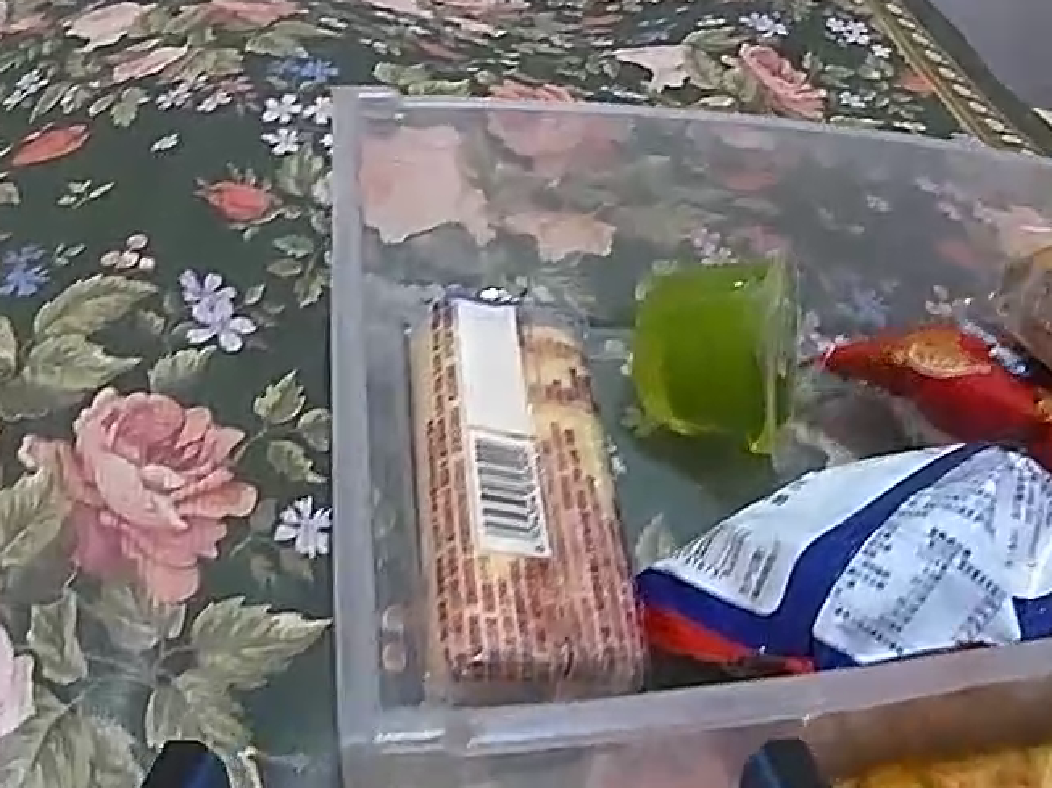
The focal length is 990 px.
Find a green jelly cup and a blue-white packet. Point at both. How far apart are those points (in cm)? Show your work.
Green jelly cup: at (712, 348), depth ≈ 22.7 cm
Blue-white packet: at (893, 559), depth ≈ 16.9 cm
Offset across the image ≈ 5.1 cm
Depth offset = 22.7 - 16.9 = 5.8 cm
Total distance = √(offset across the image² + depth offset²) = √(5.1² + 5.8²) = 7.7 cm
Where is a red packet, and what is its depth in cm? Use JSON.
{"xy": [1006, 416], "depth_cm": 21.4}
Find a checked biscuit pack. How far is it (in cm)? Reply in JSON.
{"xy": [511, 493], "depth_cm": 20.2}
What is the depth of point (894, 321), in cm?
29.5
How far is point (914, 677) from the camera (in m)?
0.136
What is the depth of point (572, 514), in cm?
20.5
